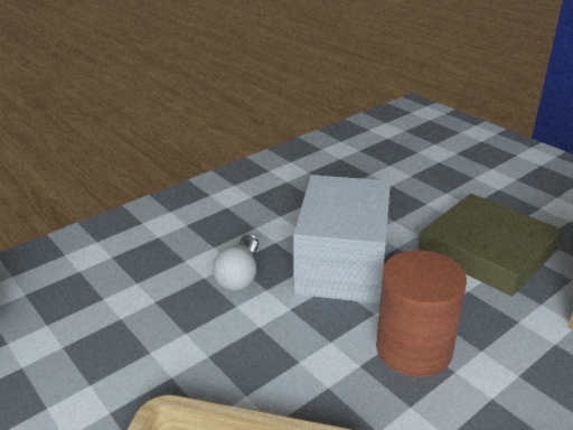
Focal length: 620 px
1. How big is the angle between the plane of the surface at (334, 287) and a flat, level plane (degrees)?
90
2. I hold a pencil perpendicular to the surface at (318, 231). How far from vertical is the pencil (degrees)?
1
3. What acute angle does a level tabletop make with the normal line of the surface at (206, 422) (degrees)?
0
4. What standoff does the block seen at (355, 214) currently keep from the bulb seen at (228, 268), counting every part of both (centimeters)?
2.2
